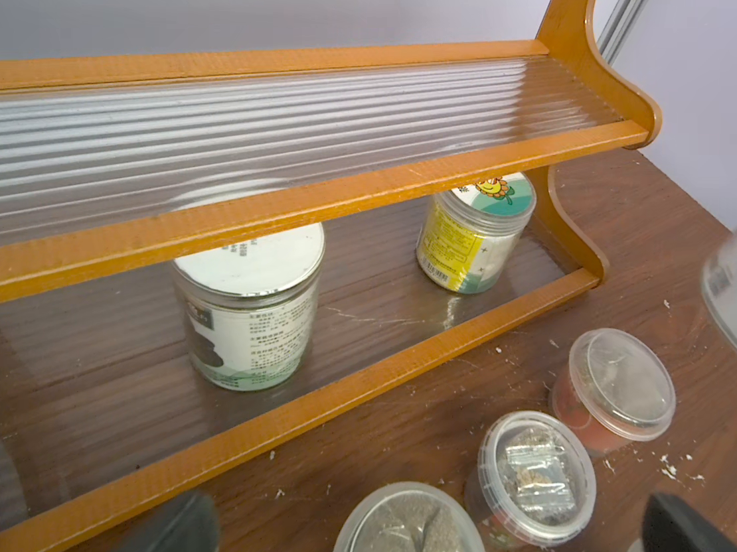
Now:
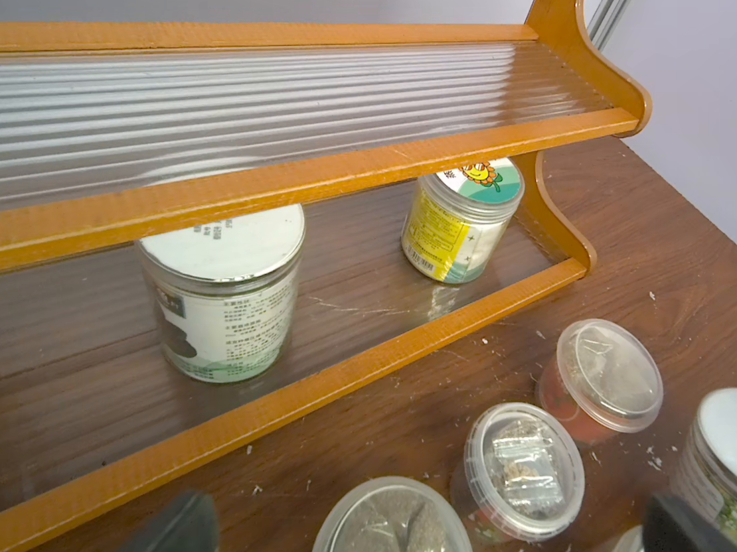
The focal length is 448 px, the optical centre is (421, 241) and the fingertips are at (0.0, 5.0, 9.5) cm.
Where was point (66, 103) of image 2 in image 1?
[106, 133]
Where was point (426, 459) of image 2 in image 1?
[441, 465]
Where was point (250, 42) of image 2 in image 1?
[273, 67]
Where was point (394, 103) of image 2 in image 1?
[409, 122]
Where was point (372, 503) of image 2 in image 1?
[390, 507]
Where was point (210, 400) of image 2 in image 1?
[235, 407]
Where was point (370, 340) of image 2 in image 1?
[387, 349]
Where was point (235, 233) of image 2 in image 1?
[260, 249]
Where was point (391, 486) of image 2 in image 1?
[407, 491]
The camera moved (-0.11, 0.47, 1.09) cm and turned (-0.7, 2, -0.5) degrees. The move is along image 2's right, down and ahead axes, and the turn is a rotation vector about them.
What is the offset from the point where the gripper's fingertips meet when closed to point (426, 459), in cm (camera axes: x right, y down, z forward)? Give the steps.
In image 1: (441, 465)
Lens distortion: small
Without the rotation = (441, 465) rotated by (0.7, -2, 0.5) degrees = (423, 458)
Disparity in x = 423 - 426 = -3 px, too small to triangulate
Depth: about 30.2 cm
Right of the camera: about 0.3 cm
Down from the camera: about 13.7 cm
From the fingertips = (right, down, depth) - fingertips = (0.3, 13.7, 30.2) - (0.0, 5.0, 9.5) = (0.3, 8.7, 20.7) cm
Would closing now pinch that exact spot? no
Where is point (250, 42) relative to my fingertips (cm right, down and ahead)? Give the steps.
In image 1: (273, 67)
Lens distortion: small
Without the rotation = (273, 67) rotated by (0.7, -2, 0.5) degrees = (256, 57)
Disparity in y = 57 - 42 = 15 px
Pixels from centre = 57 - 241 = -184 px
Depth = (focal length * move down - pixels from centre * move ahead) / disparity = (448 * 0.47 - (-184) * 1.09) / 15 = (210.56 - (-200.56)) / 15 = 411.12 / 15 = 27.4 cm
Right of the camera: about -10.5 cm
Down from the camera: about -11.5 cm
From the fingertips = (right, down, depth) - fingertips = (-10.5, -11.5, 27.4) - (0.0, 5.0, 9.5) = (-10.5, -16.5, 17.9) cm
Would closing now pinch that exact spot? no
